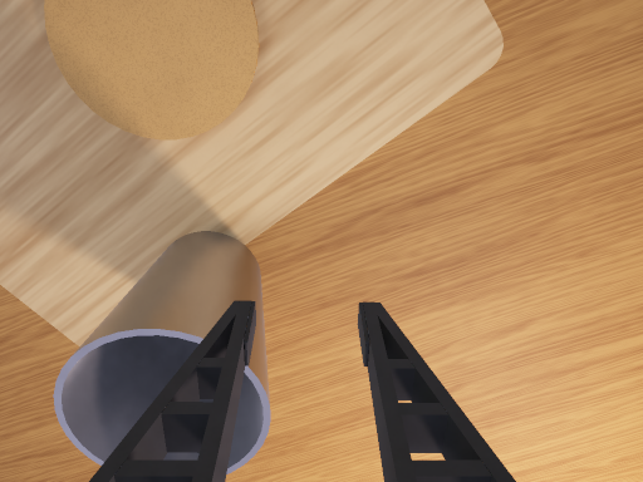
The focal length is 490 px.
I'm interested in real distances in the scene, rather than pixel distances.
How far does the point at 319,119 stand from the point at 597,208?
17.0cm

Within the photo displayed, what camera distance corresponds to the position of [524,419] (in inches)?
14.30

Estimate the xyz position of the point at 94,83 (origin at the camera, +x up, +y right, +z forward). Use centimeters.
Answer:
(7.8, -11.2, 24.3)

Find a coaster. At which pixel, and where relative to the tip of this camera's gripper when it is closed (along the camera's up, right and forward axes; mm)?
(156, 60), offset (107, -76, 107)

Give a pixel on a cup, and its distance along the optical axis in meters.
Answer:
[150,362], 0.263 meters

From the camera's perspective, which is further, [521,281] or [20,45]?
[521,281]

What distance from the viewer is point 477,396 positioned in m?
0.351

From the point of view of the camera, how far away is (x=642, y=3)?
0.777 ft

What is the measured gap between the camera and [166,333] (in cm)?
18.3

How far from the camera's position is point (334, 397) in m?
0.348

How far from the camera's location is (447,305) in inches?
12.39

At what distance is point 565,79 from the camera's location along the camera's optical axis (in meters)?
0.252

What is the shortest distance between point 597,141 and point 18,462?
450 mm

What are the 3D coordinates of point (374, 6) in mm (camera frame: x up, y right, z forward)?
(111, 25, 234)

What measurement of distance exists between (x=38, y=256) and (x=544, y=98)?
297mm

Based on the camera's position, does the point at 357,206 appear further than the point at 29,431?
No

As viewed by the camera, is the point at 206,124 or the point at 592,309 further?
the point at 592,309

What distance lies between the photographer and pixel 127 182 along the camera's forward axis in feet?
0.889

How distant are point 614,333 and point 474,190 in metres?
0.150
